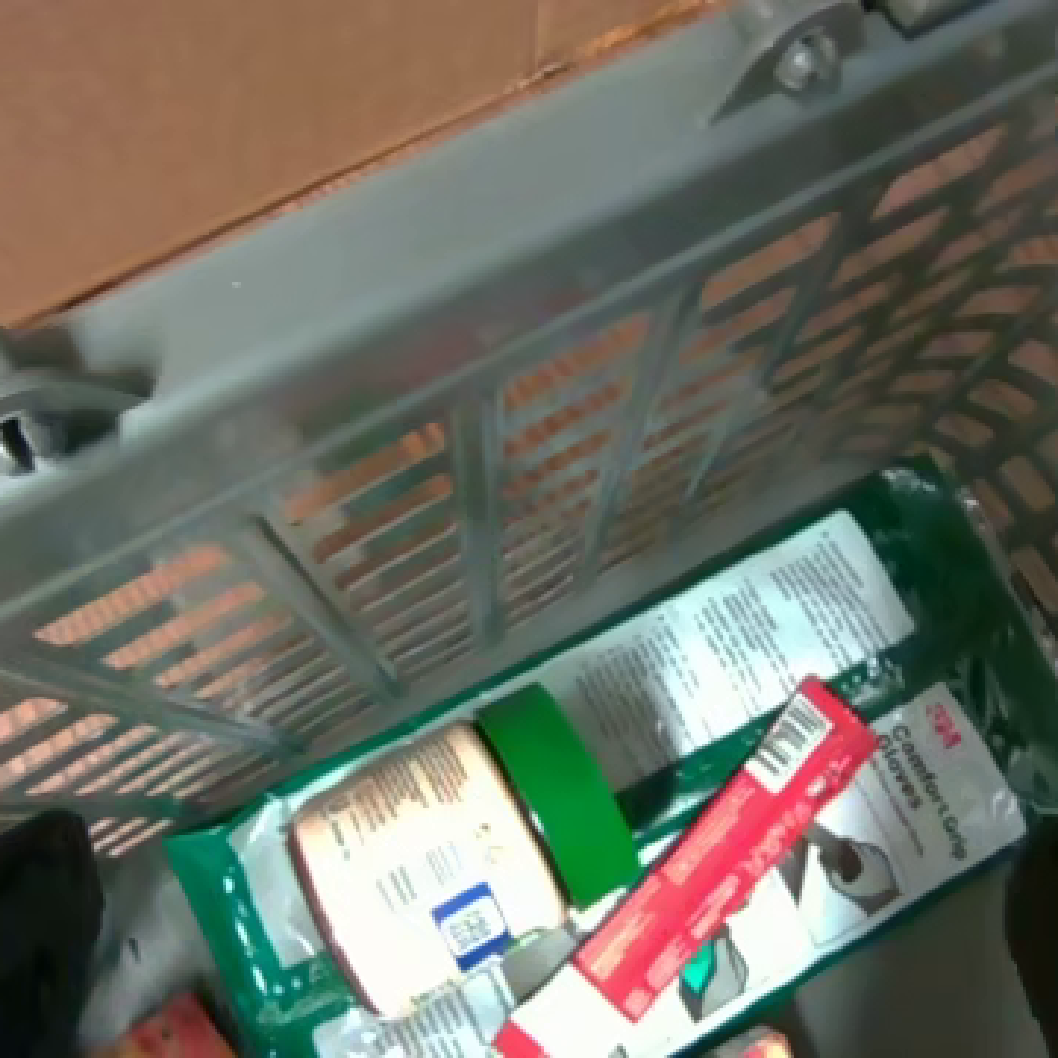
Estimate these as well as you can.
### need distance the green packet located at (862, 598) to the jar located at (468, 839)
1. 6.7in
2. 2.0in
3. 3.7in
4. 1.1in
1

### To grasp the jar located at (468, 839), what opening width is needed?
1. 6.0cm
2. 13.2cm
1

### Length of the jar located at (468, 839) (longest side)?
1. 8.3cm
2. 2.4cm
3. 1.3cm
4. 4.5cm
1

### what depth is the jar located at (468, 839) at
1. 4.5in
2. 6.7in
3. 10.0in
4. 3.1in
3

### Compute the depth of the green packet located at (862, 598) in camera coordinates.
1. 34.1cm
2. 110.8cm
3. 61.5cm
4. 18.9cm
1

